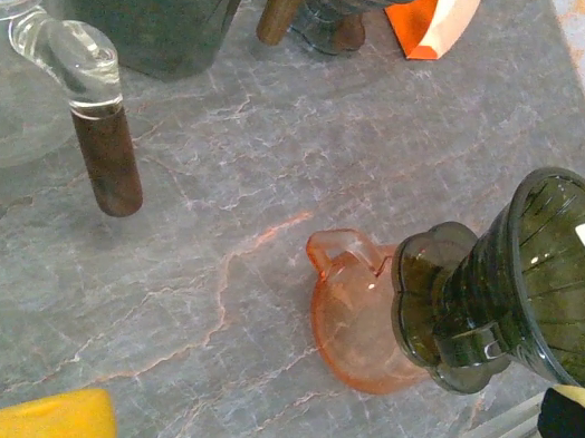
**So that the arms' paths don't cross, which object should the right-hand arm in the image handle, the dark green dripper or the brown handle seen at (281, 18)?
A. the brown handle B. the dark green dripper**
B

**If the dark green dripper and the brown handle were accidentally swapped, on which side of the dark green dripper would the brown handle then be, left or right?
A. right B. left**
A

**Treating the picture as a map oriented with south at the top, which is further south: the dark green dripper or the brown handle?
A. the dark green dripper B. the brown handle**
B

